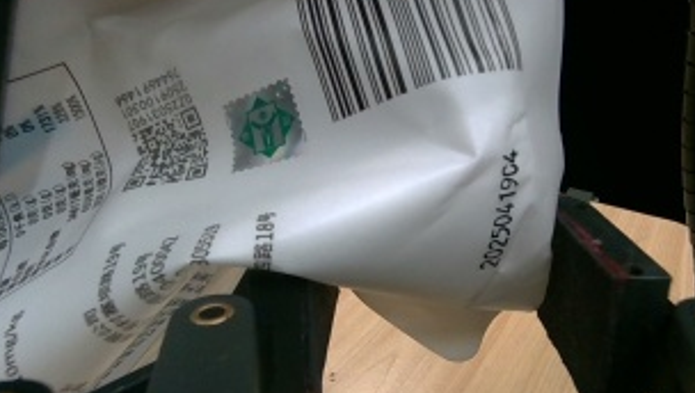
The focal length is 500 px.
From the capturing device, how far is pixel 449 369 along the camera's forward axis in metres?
0.25

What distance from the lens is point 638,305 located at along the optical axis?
0.220 feet

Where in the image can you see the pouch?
(360, 158)

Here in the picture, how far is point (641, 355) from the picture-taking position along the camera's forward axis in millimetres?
69

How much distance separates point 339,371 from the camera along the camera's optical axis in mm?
255

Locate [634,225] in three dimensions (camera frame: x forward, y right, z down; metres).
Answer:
(0.351, 0.213, 0.021)

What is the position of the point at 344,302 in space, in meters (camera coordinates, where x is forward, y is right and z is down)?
(0.303, -0.001, 0.065)

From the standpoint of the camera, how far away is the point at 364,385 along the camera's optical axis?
0.25 metres

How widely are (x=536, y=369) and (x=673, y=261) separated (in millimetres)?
144

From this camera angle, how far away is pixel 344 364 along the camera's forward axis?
0.851 feet

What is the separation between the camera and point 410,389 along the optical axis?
242 mm

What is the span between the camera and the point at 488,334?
10.65 inches

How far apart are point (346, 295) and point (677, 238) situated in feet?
0.78
